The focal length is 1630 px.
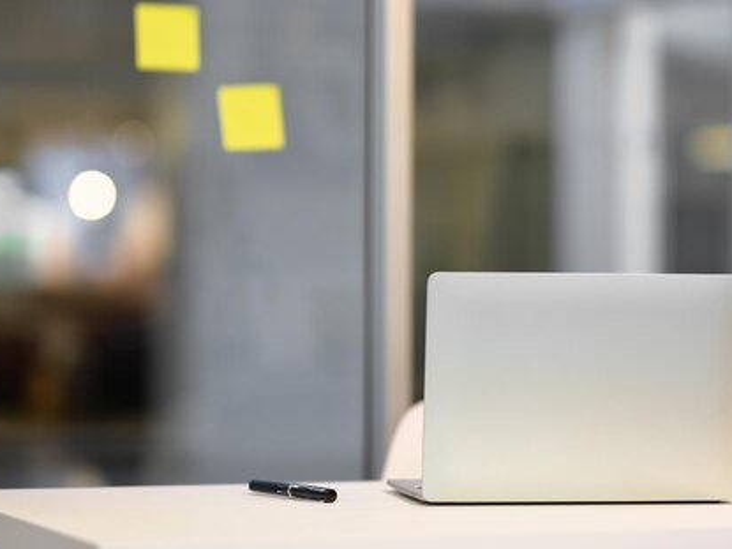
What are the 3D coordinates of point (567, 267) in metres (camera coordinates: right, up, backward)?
(0.47, 0.02, -3.78)

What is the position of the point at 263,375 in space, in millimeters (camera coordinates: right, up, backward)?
(-222, -218, -3544)

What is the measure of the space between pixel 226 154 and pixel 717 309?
176 centimetres

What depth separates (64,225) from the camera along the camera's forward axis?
11.1 feet

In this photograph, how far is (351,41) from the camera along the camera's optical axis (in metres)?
3.64

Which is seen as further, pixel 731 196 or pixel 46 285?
pixel 731 196

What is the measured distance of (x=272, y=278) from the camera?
3.55 m

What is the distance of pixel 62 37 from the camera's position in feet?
11.1

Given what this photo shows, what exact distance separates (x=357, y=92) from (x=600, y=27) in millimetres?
631

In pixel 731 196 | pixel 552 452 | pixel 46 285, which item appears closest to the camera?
pixel 552 452

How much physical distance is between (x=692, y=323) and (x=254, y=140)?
69.7 inches

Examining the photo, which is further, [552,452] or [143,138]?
[143,138]

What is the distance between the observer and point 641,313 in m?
1.93

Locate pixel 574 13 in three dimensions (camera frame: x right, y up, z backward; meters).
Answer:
(0.49, 0.61, -3.81)

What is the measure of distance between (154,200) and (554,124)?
37.9 inches

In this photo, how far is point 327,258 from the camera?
142 inches

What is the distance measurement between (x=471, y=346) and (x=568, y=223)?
1936 millimetres

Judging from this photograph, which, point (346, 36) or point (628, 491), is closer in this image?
point (628, 491)

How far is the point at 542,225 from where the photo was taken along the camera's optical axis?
3.76 m

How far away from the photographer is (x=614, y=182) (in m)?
3.82

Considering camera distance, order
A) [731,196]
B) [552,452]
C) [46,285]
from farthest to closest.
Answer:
[731,196] > [46,285] > [552,452]

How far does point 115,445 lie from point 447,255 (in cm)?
86

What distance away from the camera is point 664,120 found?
3889 mm
